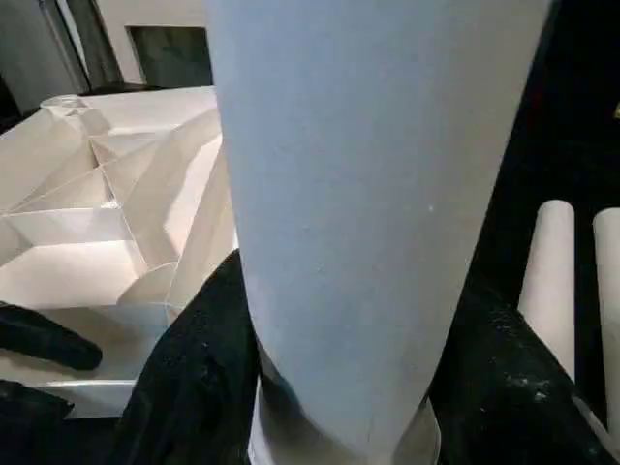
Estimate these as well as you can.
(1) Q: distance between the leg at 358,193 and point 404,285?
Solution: 1.9cm
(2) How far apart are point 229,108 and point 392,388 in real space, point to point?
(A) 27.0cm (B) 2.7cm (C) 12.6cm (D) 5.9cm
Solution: D
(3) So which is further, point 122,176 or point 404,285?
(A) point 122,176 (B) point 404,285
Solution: A
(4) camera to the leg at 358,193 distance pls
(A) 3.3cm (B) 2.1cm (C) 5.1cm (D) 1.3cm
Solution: C
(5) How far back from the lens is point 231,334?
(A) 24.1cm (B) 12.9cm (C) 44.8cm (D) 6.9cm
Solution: D
